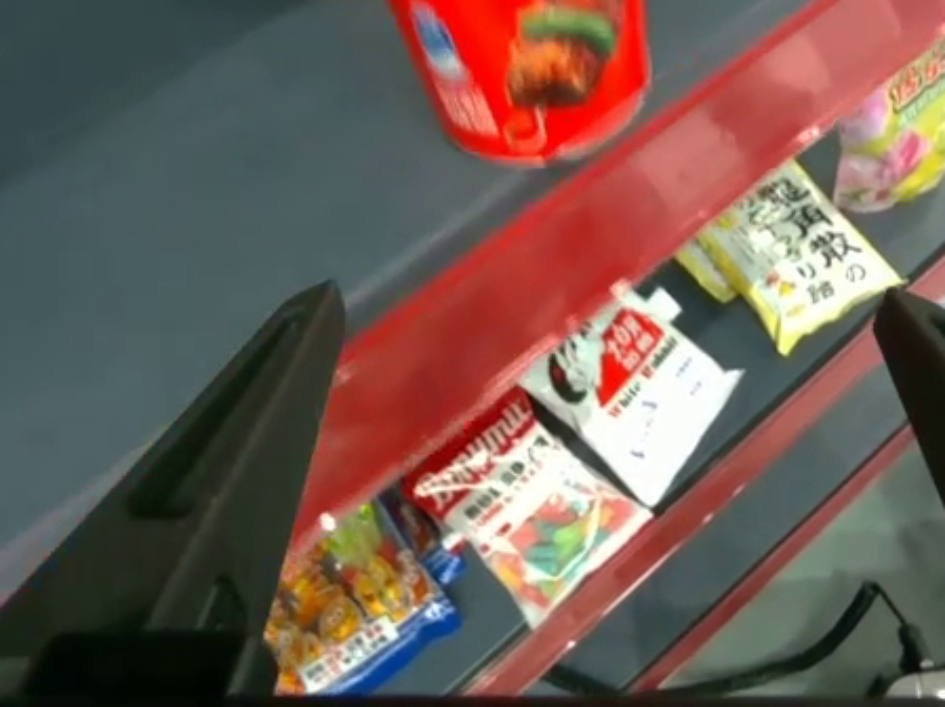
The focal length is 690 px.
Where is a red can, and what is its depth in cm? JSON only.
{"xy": [512, 45], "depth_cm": 16.0}
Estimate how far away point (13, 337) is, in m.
0.199
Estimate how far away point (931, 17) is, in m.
0.236
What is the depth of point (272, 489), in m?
0.096
